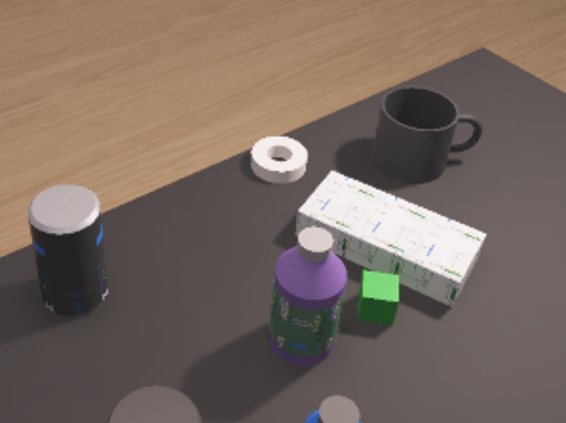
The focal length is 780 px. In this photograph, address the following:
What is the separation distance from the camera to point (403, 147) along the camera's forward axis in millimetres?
924

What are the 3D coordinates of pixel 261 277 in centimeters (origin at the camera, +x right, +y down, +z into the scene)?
(-2.4, 6.9, 82.7)

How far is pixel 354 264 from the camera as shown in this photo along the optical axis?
85.2 centimetres

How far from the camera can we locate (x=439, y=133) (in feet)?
2.985

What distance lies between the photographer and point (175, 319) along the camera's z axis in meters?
0.777

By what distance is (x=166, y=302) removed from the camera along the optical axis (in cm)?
79.2

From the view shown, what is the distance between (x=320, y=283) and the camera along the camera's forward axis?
2.250 feet

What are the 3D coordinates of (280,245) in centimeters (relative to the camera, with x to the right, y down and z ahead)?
(-0.4, 3.7, 86.3)

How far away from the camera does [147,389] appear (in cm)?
56.2

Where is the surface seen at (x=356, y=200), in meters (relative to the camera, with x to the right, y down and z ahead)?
(0.080, -0.013, 0.871)

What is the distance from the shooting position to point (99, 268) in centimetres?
74.6

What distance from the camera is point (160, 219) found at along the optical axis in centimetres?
87.8
